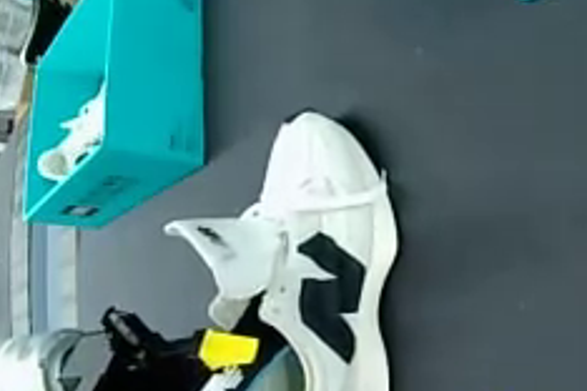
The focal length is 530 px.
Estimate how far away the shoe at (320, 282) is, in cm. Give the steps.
True size ≈ 14.8 cm
Opposite edges: (213, 315), (393, 261)
Apparent size = sqrt((393 - 213)^2 + (315 - 261)^2) = 188 px
Distance from the camera = focal length * true size / apparent size = 530 * 14.8 / 188 = 41.7 cm
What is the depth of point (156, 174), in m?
0.662
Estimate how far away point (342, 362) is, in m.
0.384
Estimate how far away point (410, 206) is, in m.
0.414
